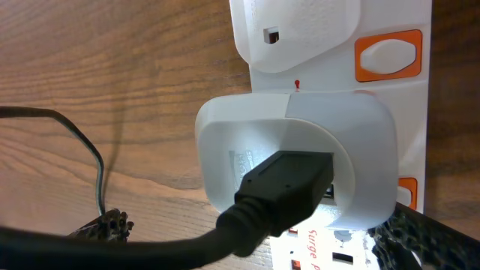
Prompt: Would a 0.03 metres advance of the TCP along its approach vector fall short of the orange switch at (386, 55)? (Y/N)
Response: N

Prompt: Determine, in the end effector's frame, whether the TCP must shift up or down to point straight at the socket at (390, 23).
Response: In the end effector's frame, the vertical direction toward the socket at (390, 23) is up.

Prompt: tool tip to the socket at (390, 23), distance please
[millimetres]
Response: The socket at (390, 23) is 90 millimetres away.

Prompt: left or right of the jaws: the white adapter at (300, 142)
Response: Right, no doubt.

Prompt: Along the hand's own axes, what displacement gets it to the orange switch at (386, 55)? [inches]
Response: Move the gripper 2.0 inches to the right, 2.4 inches up and 0.6 inches forward.

